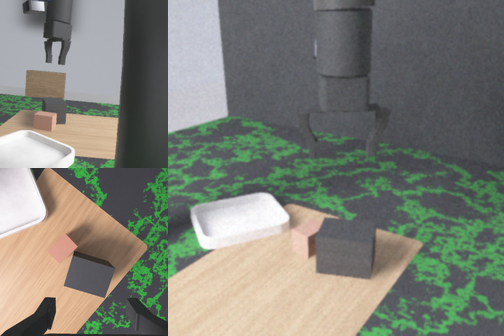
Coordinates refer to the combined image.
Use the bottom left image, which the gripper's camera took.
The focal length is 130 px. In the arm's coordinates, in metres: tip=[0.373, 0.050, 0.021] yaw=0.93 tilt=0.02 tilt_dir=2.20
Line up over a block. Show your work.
Block: at (89, 274)
Where the gripper would land: (85, 271)
Error right in the picture: about 0.006 m
Error up in the picture: about -0.005 m
Picture right, in the arm's axes = (cos(yaw), sin(yaw)) = (cos(0.93), sin(0.93)) = (0.598, 0.802)
Picture up, in the arm's axes = (-sin(yaw), cos(yaw)) = (-0.802, 0.598)
Move = error right * picture right + error up * picture up = 0.006 * (0.598, 0.802) + (-0.005) * (-0.802, 0.598) = (0.008, 0.002) m
Target = tip + move = (0.373, 0.050) + (0.008, 0.002) = (0.381, 0.052) m
Distance to move = sqrt(0.008^2 + 0.002^2) = 0.008 m
Lined up before the move (within 0.02 m)? 0.008 < 0.02, so yes
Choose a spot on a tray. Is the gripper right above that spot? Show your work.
Tray: at (3, 201)
Where the gripper would land: (85, 271)
Error right in the picture: about -0.161 m
Error up in the picture: about 0.126 m
Picture right, in the arm's axes = (cos(yaw), sin(yaw)) = (cos(0.93), sin(0.93)) = (0.598, 0.802)
Picture up, in the arm's axes = (-sin(yaw), cos(yaw)) = (-0.802, 0.598)
Move = error right * picture right + error up * picture up = -0.161 * (0.598, 0.802) + 0.126 * (-0.802, 0.598) = (-0.197, -0.054) m
Target = tip + move = (0.373, 0.050) + (-0.197, -0.054) = (0.176, -0.004) m
Distance to move = sqrt((-0.197)^2 + (-0.054)^2) = 0.204 m
Lined up (within 0.02 m)? 0.204 >= 0.02, so no
